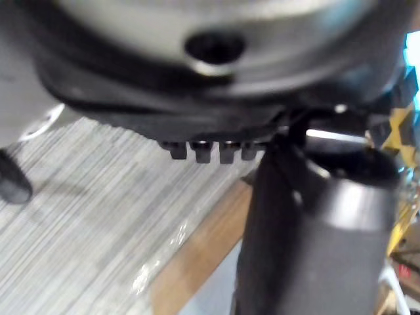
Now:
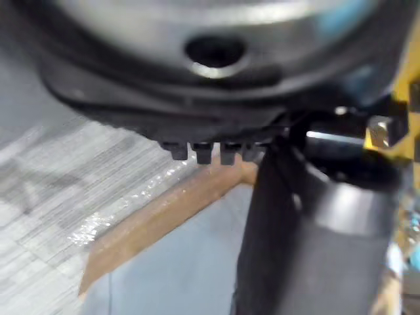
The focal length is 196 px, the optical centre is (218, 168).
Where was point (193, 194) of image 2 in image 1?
[221, 235]
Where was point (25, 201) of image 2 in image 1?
[89, 271]
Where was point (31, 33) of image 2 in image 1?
on the gripper
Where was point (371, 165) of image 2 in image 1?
on the gripper
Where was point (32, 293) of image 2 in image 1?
out of view
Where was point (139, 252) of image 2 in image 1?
[195, 294]
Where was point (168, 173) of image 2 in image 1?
[194, 215]
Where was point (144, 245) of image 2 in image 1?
[196, 288]
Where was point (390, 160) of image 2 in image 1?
on the gripper
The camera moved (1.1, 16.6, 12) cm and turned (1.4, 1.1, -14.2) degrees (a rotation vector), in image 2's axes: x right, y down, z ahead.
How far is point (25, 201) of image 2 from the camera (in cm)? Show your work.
In image 1: (89, 271)
Lens distortion: small
With the camera's turn undone = (89, 271) rotated by (-1.4, -1.1, 14.2) degrees = (59, 242)
Disparity in y = 242 - 201 = 41 px
Pixels from centre = 242 - 168 = 74 px
Depth = (focal length * move down - pixels from centre * move ahead) / disparity = (196 * 16.6 - 74 * 12) / 41 = (3253.6 - 888) / 41 = 2365.6 / 41 = 57.7 cm
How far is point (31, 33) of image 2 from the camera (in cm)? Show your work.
In image 1: it moves with the camera, so can't triangulate
Depth ~ 3.6 cm
